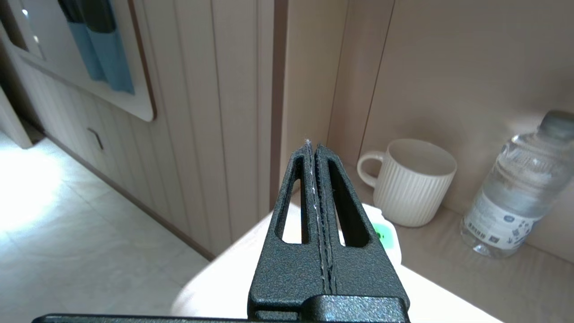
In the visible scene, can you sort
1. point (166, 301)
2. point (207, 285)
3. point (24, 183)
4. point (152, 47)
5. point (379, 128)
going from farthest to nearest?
point (24, 183) → point (166, 301) → point (152, 47) → point (379, 128) → point (207, 285)

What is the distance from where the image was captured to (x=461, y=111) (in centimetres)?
33.8

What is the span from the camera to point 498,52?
11.67 inches

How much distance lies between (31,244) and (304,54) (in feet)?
5.124

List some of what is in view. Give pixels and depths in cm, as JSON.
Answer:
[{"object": "mug", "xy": [410, 181], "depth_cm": 33.2}, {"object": "table", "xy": [215, 287], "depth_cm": 26.9}]

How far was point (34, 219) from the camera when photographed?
4.553 feet

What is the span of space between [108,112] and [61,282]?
693 mm

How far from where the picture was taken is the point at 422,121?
36.9 centimetres

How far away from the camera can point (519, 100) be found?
300mm

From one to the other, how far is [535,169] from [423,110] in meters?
0.136

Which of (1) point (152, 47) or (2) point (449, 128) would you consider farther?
(1) point (152, 47)

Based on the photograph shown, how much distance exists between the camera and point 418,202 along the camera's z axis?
340mm

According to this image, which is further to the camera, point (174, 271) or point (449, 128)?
point (174, 271)

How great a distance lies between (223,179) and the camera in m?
0.866

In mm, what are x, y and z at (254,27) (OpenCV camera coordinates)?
(-58, -258, 540)

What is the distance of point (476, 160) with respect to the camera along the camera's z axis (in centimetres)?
35.3

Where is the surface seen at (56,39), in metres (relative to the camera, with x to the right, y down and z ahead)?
(-0.902, -0.496, 1.133)

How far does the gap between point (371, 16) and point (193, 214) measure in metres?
0.965
